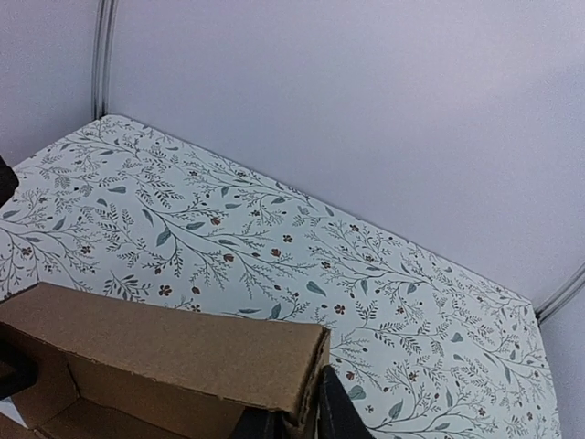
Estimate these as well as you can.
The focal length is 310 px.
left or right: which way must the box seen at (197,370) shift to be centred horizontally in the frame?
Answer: right
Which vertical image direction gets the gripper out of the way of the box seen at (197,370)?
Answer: down
